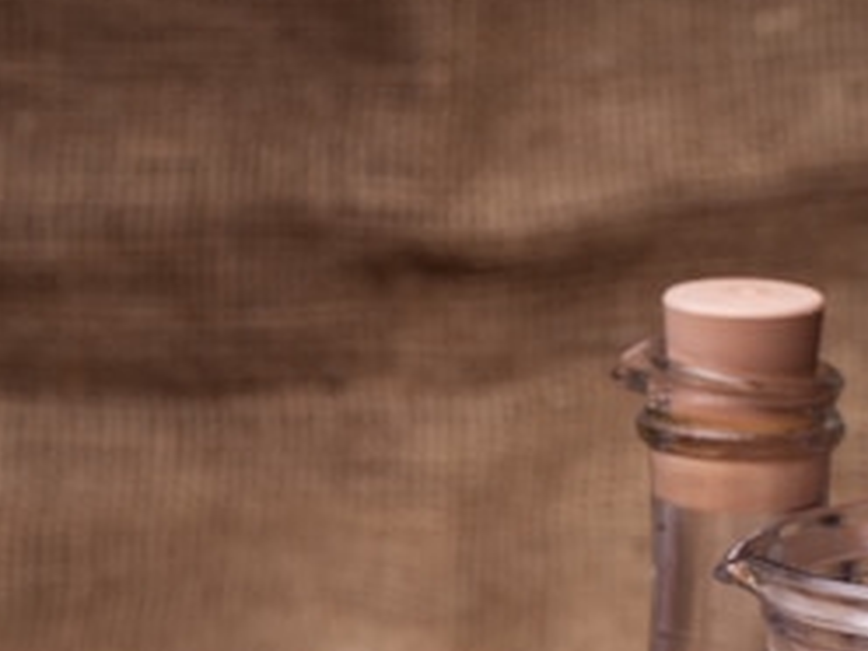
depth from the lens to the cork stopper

37.1 in

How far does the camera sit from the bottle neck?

37.6 in

